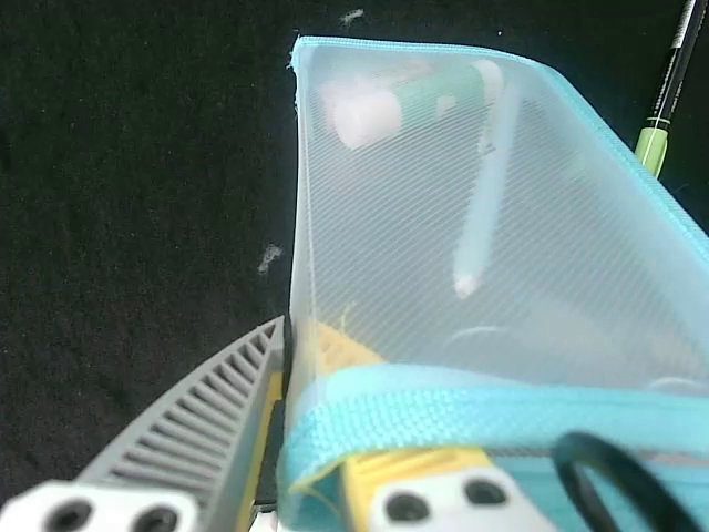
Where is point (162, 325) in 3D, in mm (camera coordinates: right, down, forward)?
(-109, 34, 284)

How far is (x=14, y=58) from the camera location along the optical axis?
285 mm

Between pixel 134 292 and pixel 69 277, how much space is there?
0.038 meters

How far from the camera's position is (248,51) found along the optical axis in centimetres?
28.2

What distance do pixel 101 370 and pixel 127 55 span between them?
17.8 cm

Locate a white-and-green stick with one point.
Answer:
(382, 102)

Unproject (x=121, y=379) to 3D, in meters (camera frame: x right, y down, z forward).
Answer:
(-0.131, 0.064, 0.283)

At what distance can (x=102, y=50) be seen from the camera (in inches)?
11.18

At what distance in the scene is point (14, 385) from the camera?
28.2 centimetres

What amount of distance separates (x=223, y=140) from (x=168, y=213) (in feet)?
0.170

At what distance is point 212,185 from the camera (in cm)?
28.5

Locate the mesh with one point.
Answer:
(487, 255)

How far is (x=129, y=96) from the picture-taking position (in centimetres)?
28.6

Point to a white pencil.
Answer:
(484, 212)

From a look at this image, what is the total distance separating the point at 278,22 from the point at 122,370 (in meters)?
0.214

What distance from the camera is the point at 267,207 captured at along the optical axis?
0.284 m

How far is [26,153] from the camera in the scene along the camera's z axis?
0.941 feet
